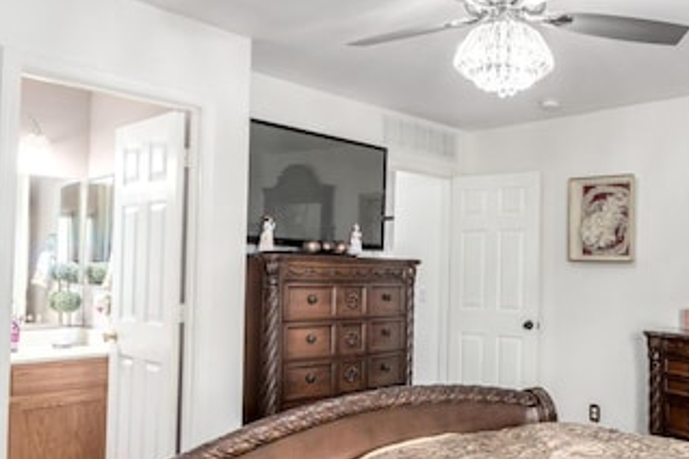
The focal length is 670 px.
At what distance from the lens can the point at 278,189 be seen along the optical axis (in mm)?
4246

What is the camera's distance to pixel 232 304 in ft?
11.6

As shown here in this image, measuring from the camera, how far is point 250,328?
12.1 ft

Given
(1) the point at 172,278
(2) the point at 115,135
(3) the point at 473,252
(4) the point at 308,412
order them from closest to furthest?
(4) the point at 308,412 → (1) the point at 172,278 → (2) the point at 115,135 → (3) the point at 473,252

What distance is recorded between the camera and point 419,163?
514 cm

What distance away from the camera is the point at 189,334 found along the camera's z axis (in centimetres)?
341

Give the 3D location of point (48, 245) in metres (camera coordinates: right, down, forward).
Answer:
(-1.87, 0.11, 4.76)

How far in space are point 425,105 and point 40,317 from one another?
2877 mm

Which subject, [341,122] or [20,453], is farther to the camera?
[341,122]

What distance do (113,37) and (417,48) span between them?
56.1 inches

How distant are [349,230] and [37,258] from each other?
2001mm

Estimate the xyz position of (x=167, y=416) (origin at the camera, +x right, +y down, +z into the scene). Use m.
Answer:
(-0.83, 0.92, 3.43)

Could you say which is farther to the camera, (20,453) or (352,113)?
(352,113)

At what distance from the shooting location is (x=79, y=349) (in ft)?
14.1

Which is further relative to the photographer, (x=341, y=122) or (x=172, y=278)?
(x=341, y=122)

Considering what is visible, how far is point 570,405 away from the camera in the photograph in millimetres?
4583

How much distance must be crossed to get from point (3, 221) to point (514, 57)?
204 cm

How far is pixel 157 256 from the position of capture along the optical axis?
3593 millimetres

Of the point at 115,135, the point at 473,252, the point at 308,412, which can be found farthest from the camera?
the point at 473,252

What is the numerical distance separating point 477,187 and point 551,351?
55.4 inches

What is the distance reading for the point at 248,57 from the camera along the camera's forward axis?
3.62m

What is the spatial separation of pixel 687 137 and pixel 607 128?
1.91 feet

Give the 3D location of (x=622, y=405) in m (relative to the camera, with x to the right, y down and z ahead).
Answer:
(1.89, 1.20, 4.25)
